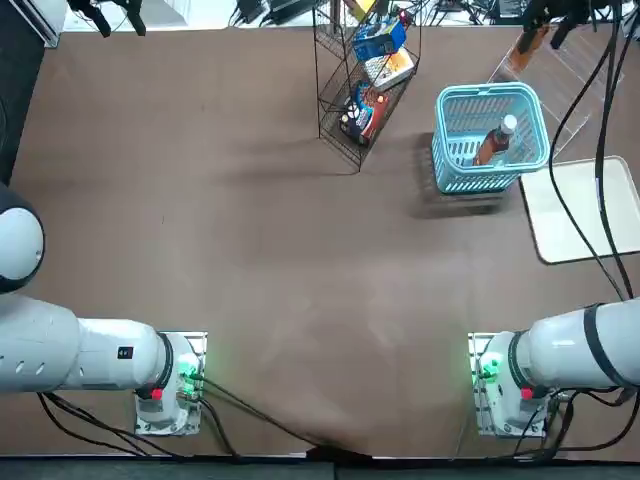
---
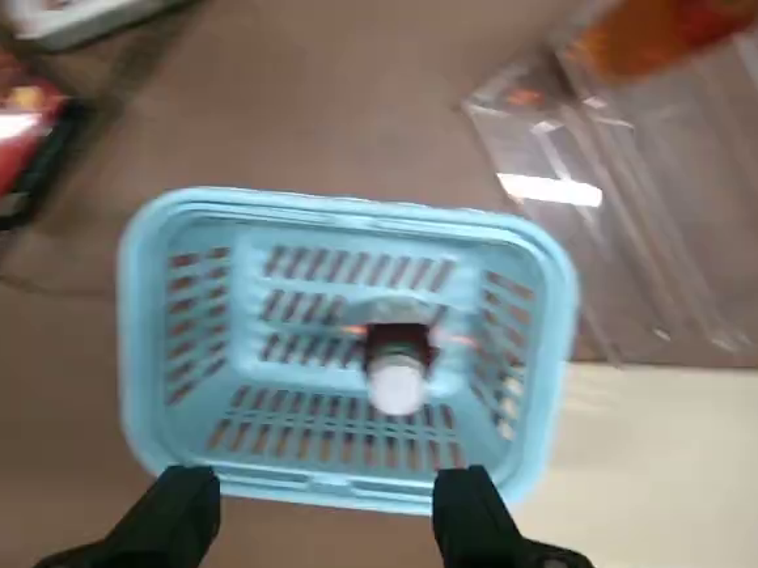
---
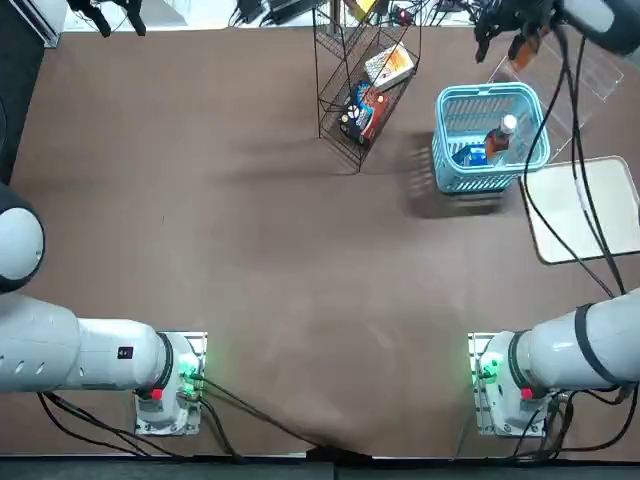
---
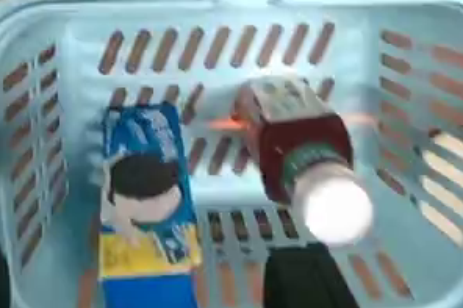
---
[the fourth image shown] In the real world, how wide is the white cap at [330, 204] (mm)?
36
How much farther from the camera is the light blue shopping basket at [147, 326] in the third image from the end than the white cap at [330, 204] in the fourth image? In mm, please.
59
